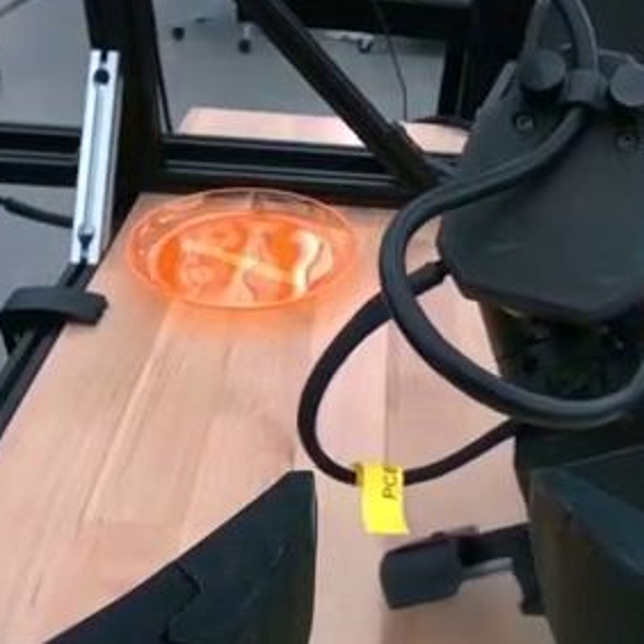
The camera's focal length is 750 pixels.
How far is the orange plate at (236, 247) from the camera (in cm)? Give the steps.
Real size: about 15.3 cm
Edges: (129, 248), (355, 248)
Size in pixels = 355 - 129 = 226 px
Distance from the camera = focal length * real size / size in pixels = 750 * 15.3 / 226 = 50.8 cm
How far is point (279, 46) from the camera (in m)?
0.506
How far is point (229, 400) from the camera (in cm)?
39.9
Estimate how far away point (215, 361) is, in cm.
42.4
